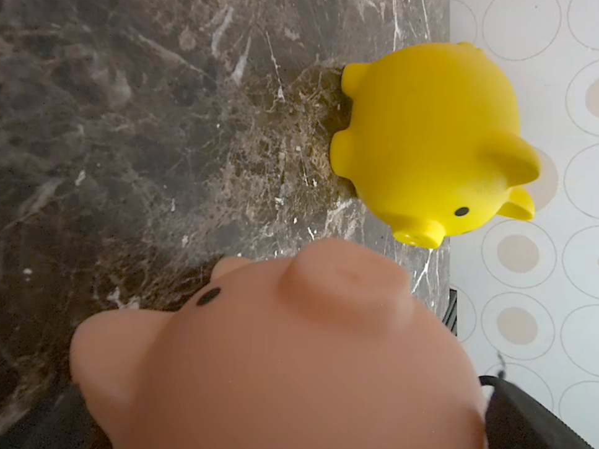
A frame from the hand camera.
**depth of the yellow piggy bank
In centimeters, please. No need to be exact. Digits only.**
22

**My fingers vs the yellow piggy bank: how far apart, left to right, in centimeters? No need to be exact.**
8 to the right

